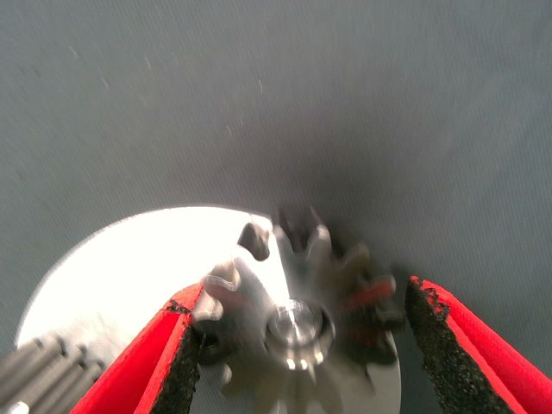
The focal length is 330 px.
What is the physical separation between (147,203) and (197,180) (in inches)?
0.71

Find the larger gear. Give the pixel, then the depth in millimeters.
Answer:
(289,323), 79 millimeters

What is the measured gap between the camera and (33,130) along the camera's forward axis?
0.10 metres

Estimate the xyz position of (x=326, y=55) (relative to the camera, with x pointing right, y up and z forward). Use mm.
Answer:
(14, 44, 99)

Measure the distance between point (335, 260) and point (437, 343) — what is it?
30mm

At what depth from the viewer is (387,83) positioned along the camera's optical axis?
0.10m

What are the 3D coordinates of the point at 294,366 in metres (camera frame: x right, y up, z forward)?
(0.003, -0.040, 0.079)

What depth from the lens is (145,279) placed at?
0.10 m

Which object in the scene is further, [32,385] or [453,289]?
[453,289]

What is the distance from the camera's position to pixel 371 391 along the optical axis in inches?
3.22

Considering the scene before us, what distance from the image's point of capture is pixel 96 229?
10.7 centimetres

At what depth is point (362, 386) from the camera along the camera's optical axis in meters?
0.08

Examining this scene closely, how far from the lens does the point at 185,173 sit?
0.10m

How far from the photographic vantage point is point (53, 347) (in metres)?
0.10

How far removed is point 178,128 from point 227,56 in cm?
2.6

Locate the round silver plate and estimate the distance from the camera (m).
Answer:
(129, 267), 0.102 m
